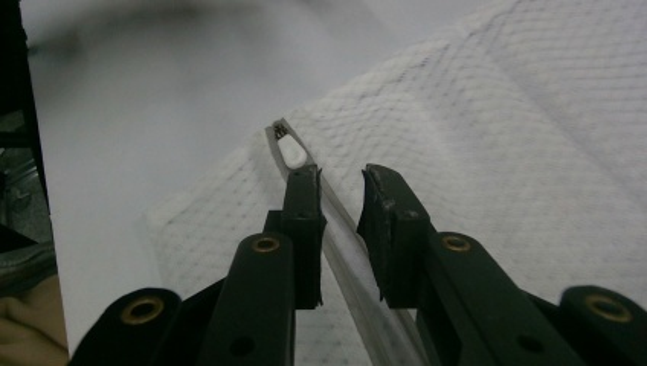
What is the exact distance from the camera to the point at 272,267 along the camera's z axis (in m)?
0.064

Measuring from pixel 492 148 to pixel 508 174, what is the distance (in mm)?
14

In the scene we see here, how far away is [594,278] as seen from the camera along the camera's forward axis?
0.389ft

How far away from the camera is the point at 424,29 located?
184 millimetres

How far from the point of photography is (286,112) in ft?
0.598

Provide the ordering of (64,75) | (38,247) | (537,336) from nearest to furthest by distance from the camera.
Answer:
(537,336)
(64,75)
(38,247)

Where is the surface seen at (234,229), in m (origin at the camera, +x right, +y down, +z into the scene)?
(-0.043, 0.023, 0.161)

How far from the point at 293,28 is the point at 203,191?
0.379ft

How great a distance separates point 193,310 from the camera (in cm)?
6.2

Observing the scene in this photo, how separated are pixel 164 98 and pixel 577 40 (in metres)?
0.227

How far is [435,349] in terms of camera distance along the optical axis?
0.212 feet

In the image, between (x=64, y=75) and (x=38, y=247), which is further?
(x=38, y=247)

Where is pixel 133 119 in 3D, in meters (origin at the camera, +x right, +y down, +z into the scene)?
(-0.119, -0.039, 0.207)

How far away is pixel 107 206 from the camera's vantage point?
0.607 feet

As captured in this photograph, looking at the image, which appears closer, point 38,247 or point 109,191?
point 109,191

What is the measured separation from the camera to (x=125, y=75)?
22.5 cm

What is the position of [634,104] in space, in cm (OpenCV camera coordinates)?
(13.1, -3.3, 13.9)

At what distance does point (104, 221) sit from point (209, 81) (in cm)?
10.1

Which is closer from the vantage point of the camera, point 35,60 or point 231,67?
point 231,67

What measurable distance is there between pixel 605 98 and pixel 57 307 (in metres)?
0.355

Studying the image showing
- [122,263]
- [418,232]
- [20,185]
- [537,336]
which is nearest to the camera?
[537,336]

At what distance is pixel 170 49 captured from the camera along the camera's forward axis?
22.4 cm

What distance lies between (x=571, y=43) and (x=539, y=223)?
0.301 ft
